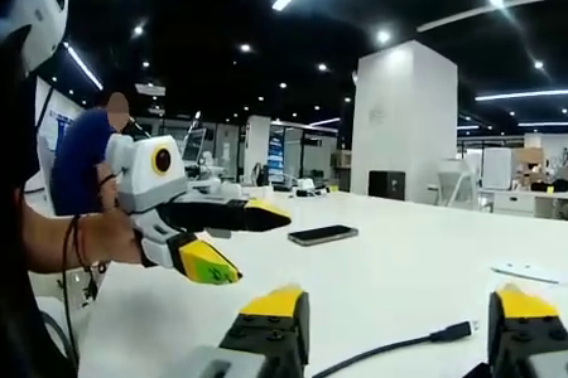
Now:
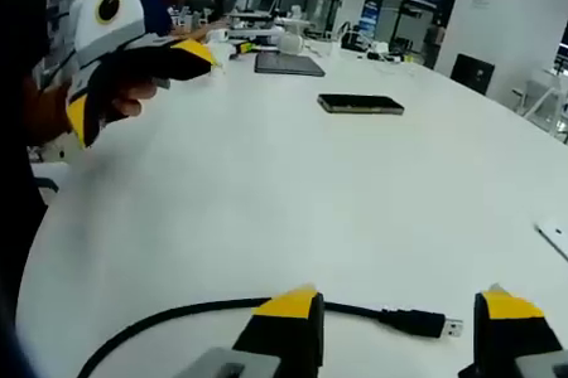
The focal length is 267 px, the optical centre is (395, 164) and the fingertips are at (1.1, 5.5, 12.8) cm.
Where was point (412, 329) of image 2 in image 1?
[453, 337]
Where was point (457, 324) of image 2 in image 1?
[476, 324]
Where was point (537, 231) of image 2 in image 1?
[493, 270]
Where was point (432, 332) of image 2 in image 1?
[465, 332]
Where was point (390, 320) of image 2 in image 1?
[438, 337]
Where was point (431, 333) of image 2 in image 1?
[465, 333]
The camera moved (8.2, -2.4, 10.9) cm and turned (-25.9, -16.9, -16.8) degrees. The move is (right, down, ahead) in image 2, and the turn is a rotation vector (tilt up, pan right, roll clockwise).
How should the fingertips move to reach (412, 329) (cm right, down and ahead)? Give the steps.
In image 1: (453, 337)
Lens distortion: too large to triangulate
Depth by eye: about 14.8 cm
Right of the camera: about 1.1 cm
Down from the camera: about 10.6 cm
From the fingertips = (right, down, depth) - fingertips = (1.1, 10.6, 14.8) - (1.1, 5.5, 12.8) = (0.0, 5.1, 2.0) cm
If I closed now, would that point be between the fingertips? no
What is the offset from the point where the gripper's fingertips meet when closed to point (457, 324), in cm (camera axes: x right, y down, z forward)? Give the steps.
In image 1: (476, 324)
Lens distortion: too large to triangulate
Depth by eye: about 15.7 cm
Right of the camera: about 4.3 cm
Down from the camera: about 11.1 cm
From the fingertips = (right, down, depth) - fingertips = (4.3, 11.1, 15.7) - (1.1, 5.5, 12.8) = (3.2, 5.6, 2.9) cm
If I closed now, would that point be between the fingertips? no
